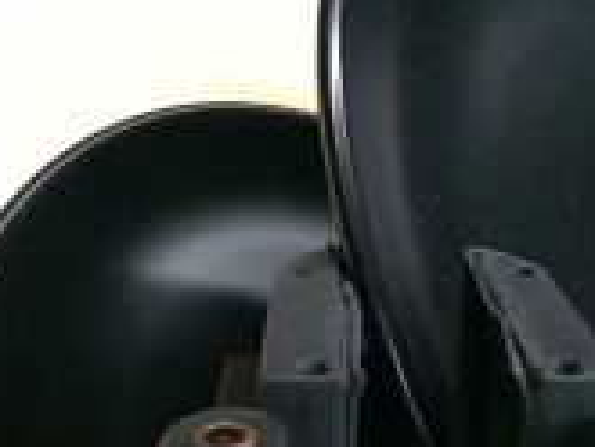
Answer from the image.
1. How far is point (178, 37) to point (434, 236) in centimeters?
19.5
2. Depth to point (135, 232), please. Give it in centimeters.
20.3
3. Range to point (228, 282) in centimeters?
21.7
